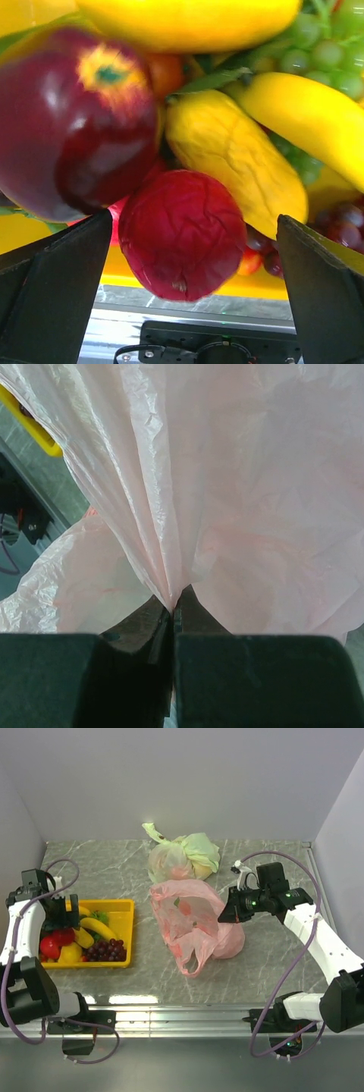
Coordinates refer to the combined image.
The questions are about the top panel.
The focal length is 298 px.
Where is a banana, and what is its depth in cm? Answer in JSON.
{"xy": [316, 125], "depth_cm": 16.2}
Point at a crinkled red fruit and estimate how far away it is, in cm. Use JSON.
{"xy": [182, 235], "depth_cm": 13.1}
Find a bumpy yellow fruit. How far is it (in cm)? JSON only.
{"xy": [224, 155], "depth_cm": 16.5}
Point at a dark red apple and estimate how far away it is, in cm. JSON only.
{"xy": [62, 121], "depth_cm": 10.3}
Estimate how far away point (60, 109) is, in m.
0.102
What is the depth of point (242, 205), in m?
0.182
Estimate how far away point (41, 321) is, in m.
0.087
